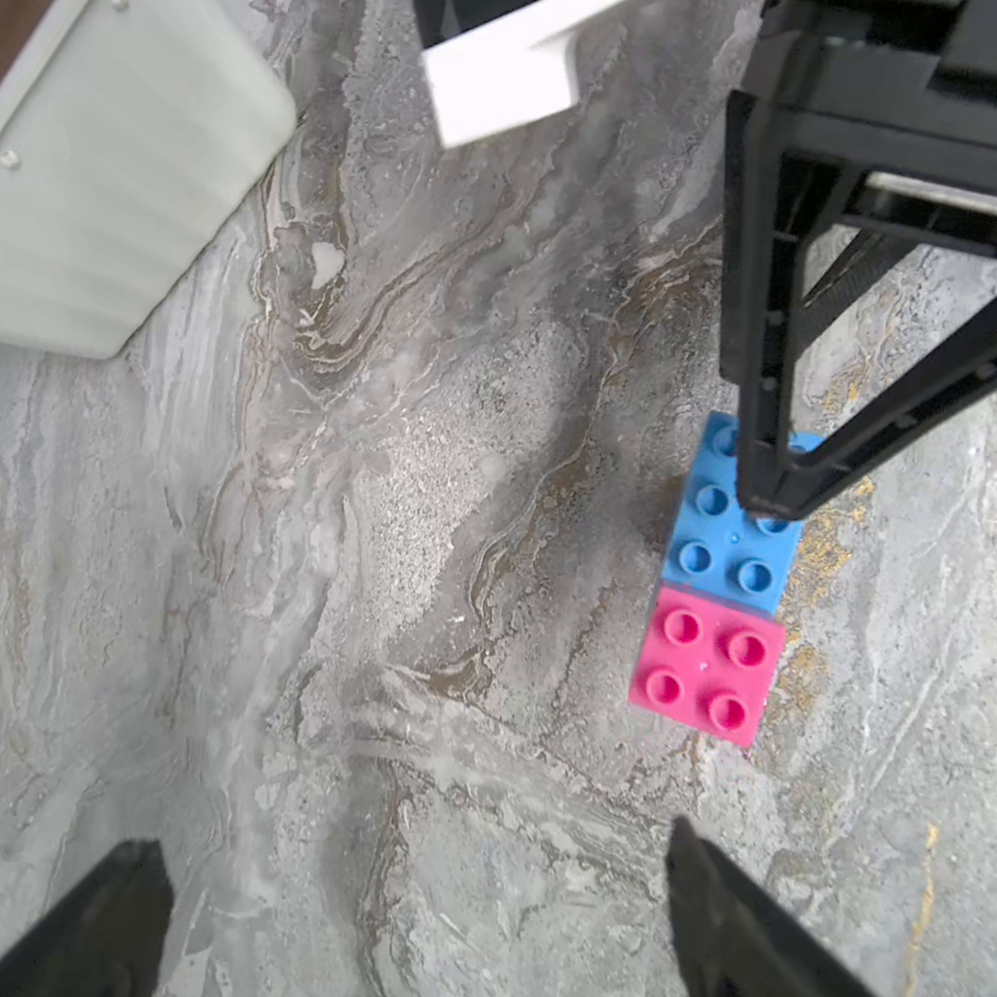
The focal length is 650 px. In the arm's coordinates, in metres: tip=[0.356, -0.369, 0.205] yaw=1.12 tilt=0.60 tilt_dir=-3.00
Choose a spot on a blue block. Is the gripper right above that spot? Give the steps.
Blue block: pixel (730, 554)
Where the gripper would land: (579, 648)
Error right in the picture ≈ 0.051 m
Error up in the picture ≈ 0.041 m
Picture right, in the arm's axes = (cos(yaw), sin(yaw)) = (cos(1.12), sin(1.12)) = (0.436, 0.900)
Picture up, in the arm's axes = (-sin(yaw), cos(yaw)) = (-0.900, 0.436)
Move = error right × picture right + error up × picture up = 0.051 × (0.436, 0.900) + 0.041 × (-0.900, 0.436) = (-0.015, 0.064) m
Target = tip + move = (0.356, -0.369) + (-0.015, 0.064) = (0.341, -0.305) m
Length of the move = √((-0.015)² + 0.064²) = 0.066 m
Lined up (within 0.02 m)? 0.066 ≥ 0.02, so no
